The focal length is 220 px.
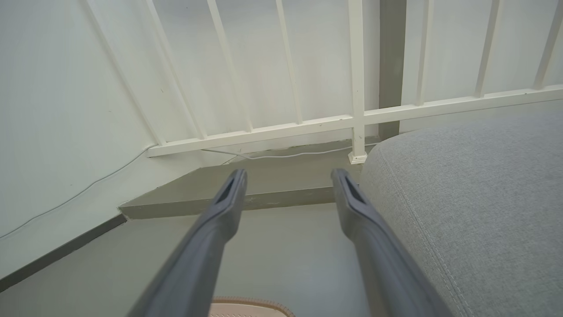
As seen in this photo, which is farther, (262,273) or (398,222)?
(262,273)

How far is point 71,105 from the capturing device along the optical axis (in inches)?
26.80

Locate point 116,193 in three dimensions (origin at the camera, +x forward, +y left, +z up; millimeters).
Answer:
(843, 658, -140)

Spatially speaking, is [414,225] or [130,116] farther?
[130,116]

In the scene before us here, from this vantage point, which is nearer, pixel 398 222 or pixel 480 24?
pixel 398 222

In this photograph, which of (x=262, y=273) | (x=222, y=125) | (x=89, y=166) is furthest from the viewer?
(x=222, y=125)

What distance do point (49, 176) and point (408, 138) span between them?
42.28 inches

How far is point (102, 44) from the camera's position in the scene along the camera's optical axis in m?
0.68

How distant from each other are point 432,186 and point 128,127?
95.1 cm

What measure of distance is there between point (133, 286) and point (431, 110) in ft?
3.46

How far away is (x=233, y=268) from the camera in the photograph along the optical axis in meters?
0.61

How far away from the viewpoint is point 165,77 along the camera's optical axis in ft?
2.72

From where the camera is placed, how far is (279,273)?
1.858 ft

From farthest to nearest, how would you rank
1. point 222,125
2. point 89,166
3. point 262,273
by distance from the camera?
1. point 222,125
2. point 89,166
3. point 262,273

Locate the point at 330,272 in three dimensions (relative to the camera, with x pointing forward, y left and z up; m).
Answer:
(0.538, -0.125, -0.288)

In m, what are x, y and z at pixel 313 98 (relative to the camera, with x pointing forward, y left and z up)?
(0.931, -0.140, 0.257)

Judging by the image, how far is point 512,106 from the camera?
663 mm

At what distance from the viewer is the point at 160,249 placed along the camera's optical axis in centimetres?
72.2

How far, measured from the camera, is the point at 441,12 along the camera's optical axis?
0.62 m

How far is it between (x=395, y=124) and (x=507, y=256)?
0.78 m

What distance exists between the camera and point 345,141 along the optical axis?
3.132 feet

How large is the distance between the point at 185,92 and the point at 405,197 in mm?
715

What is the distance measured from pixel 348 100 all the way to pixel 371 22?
292mm
